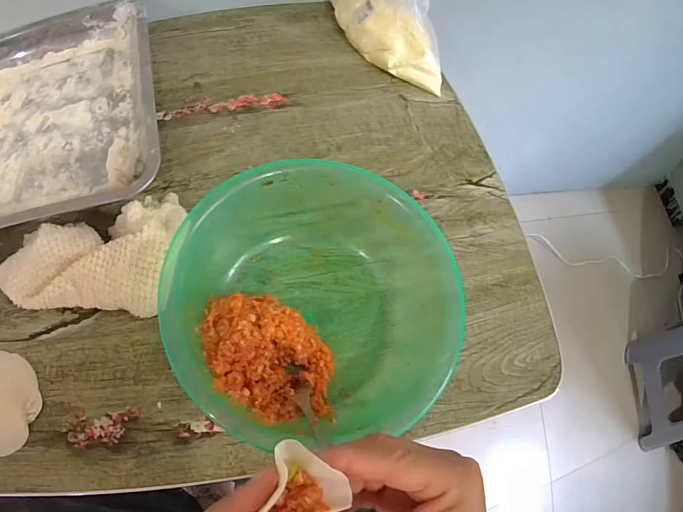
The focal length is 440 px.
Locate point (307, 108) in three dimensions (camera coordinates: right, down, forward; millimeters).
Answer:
(-33, -170, 494)

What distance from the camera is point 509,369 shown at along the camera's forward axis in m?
0.42

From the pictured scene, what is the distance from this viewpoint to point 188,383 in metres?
0.28

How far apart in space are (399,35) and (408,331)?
371mm

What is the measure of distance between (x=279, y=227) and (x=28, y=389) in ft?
0.93

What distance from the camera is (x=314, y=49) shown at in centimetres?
54.7

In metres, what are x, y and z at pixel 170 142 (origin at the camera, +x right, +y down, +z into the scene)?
(-0.181, -0.129, 0.448)

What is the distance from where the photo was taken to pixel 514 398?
1.334ft

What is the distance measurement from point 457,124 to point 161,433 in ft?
1.58

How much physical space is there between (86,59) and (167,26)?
12.2 centimetres

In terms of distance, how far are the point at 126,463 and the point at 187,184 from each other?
27.7 cm

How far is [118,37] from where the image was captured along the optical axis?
0.50 metres

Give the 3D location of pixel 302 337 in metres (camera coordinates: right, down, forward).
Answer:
(-0.031, 0.065, 0.353)

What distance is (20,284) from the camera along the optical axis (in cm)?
33.1

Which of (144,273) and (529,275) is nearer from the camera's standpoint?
(144,273)

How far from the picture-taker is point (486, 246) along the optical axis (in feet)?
1.52

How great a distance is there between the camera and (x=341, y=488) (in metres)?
0.19

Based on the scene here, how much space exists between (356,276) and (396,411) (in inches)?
5.45

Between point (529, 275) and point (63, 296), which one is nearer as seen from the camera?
point (63, 296)

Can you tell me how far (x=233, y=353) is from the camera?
1.076 feet
